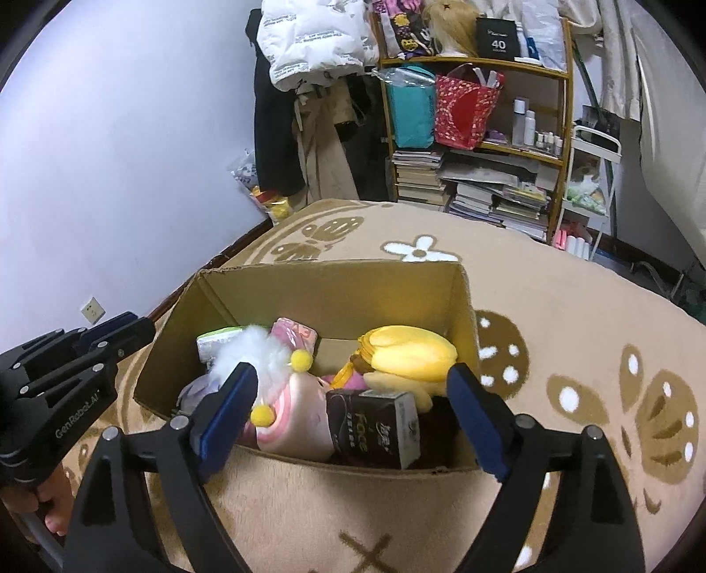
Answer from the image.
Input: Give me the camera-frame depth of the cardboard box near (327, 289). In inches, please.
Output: 9.2
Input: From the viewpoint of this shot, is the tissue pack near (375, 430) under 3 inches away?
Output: no
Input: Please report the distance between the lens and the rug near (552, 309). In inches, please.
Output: 10.8
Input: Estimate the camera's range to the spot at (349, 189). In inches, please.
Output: 42.9
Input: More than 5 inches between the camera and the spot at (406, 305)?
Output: yes
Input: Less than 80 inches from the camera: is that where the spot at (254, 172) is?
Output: yes
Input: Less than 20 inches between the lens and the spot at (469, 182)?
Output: no
